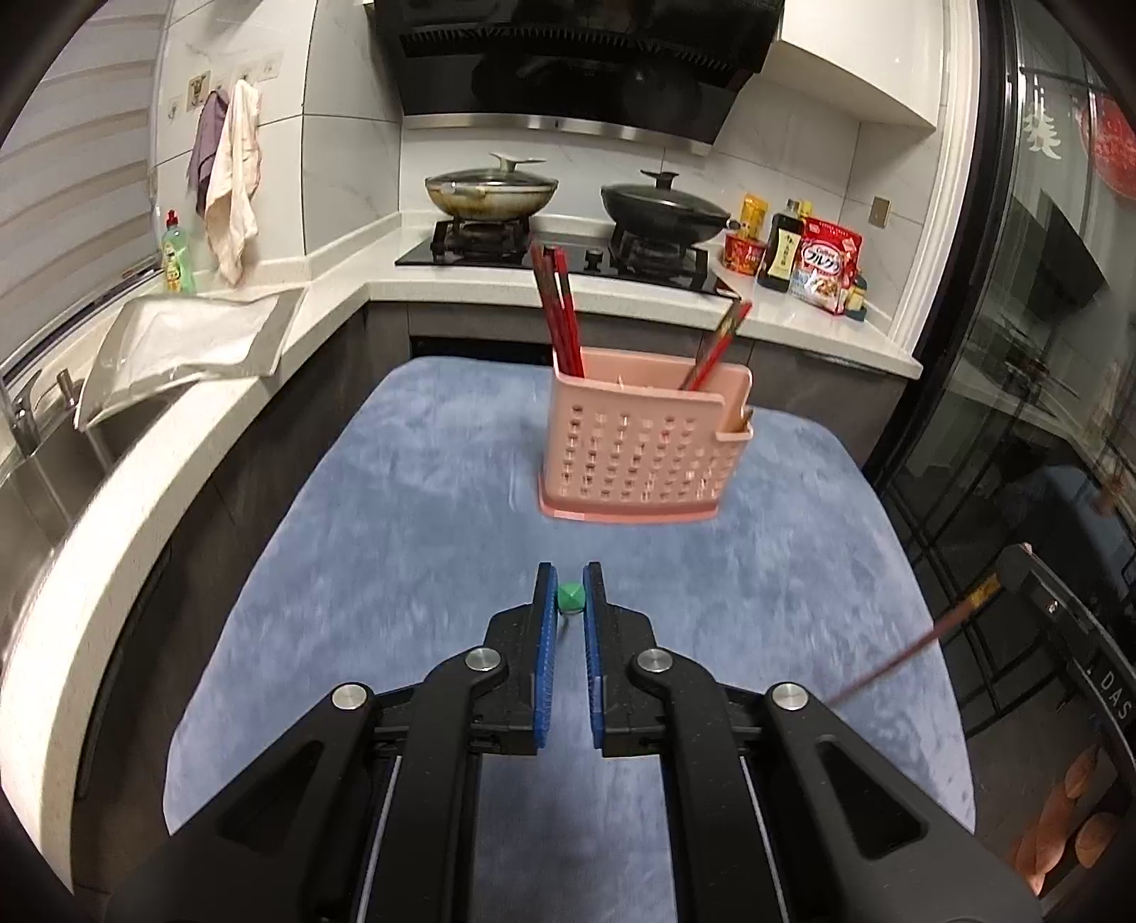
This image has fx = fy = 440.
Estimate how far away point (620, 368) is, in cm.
38.5
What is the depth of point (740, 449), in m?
0.390
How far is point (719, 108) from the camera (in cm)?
83.7
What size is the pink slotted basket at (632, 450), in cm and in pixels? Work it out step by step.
True span ≈ 16.1 cm
Opposite edges: (638, 523), (658, 355)
Apparent span = √((658 − 638)² + (523 − 355)²) = 169 px
